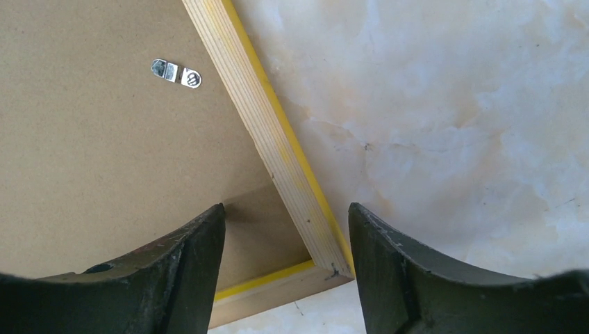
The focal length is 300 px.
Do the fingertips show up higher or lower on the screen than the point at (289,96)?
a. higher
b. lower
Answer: b. lower
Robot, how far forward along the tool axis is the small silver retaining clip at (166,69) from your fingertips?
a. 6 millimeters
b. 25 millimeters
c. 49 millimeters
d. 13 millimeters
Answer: c. 49 millimeters
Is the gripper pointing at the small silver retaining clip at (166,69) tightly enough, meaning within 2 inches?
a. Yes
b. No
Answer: b. No
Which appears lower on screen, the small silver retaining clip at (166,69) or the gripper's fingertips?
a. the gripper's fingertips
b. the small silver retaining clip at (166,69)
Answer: a. the gripper's fingertips
